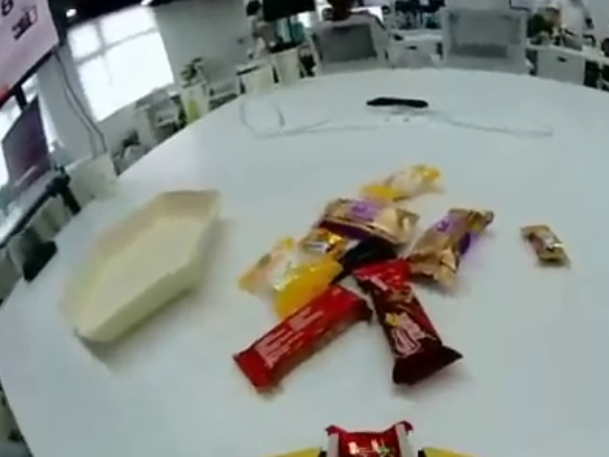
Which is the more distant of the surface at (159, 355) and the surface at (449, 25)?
the surface at (449, 25)
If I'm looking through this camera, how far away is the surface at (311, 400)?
0.161 meters
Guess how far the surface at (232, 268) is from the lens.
0.281 meters
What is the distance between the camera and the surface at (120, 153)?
4.314 meters
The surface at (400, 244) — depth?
0.239 meters
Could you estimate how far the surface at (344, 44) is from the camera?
1.834 meters
